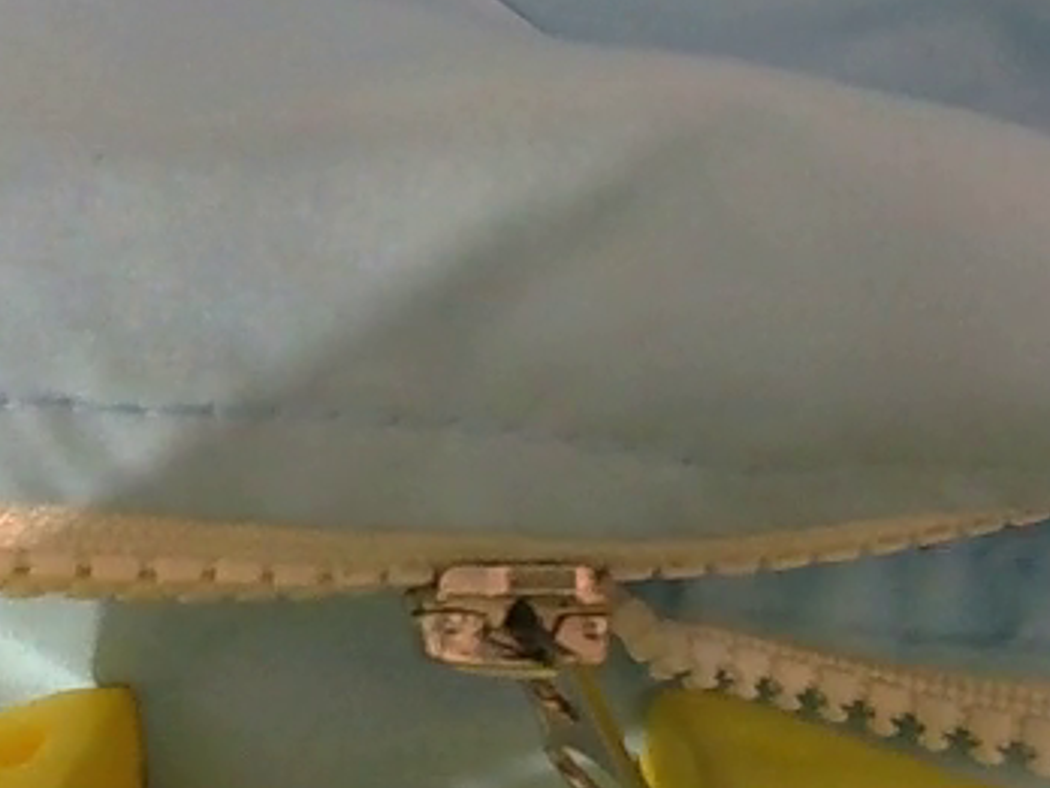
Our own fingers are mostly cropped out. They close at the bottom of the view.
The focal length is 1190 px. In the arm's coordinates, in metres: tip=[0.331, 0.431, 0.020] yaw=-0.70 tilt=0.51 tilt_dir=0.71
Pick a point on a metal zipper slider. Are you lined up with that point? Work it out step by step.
Metal zipper slider: pixel (511, 620)
Going straight down, the gripper lands at: (394, 750)
Gap right in the image ≈ 0.006 m
Gap up in the image ≈ 0.013 m
Image right, in the arm's axes = (cos(yaw), sin(yaw)) = (cos(-0.70), sin(-0.70)) = (0.765, -0.644)
Image up, in the arm's axes = (-sin(yaw), cos(yaw)) = (0.644, 0.765)
Move = gap right * image right + gap up * image up = 0.006 * (0.765, -0.644) + 0.013 * (0.644, 0.765) = (0.013, 0.006) m
New position = tip + move = (0.331, 0.431) + (0.013, 0.006) = (0.344, 0.437) m
Distance to move = sqrt(0.013^2 + 0.006^2) = 0.014 m
Lined up (within 0.02 m)? 0.014 < 0.02, so yes
